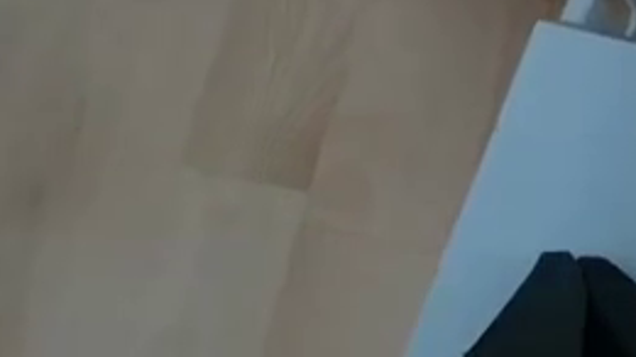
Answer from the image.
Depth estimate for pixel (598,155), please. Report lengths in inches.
4.3 inches
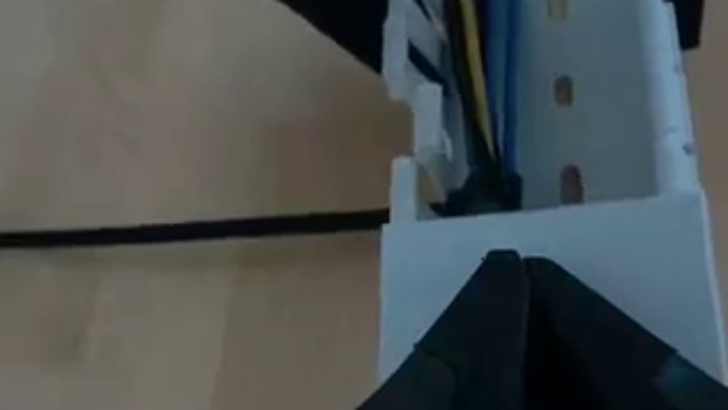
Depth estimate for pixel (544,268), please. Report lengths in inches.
3.9 inches
